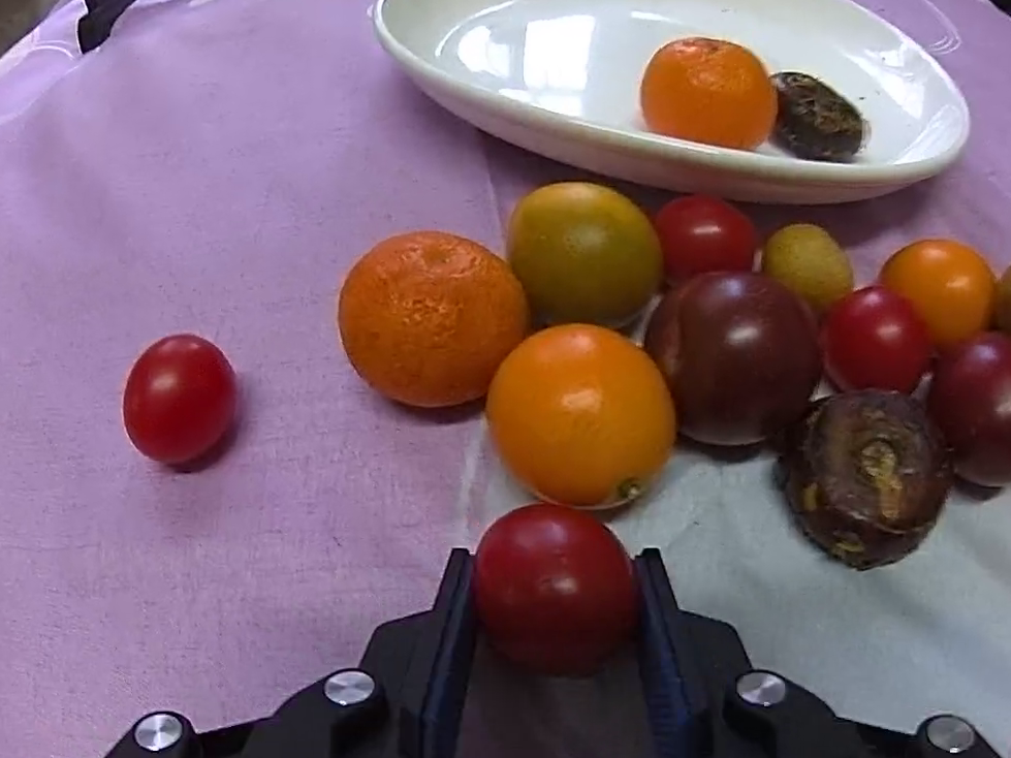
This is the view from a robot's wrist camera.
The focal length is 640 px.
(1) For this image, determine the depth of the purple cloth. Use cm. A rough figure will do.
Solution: It's roughly 19 centimetres from the lens.
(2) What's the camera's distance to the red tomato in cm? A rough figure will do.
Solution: About 10 centimetres.
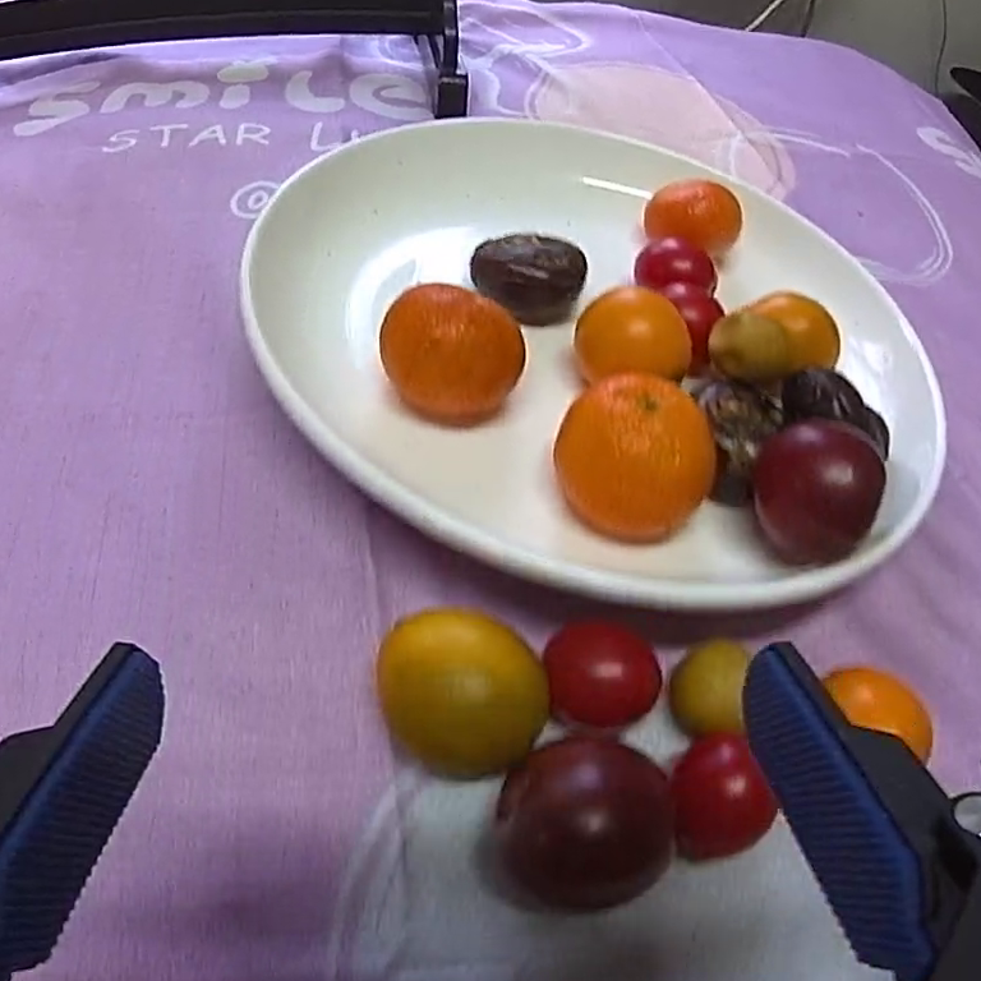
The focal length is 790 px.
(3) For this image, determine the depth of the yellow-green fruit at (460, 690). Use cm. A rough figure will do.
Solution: It's roughly 16 centimetres from the lens.
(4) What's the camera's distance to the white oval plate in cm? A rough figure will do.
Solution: About 29 centimetres.
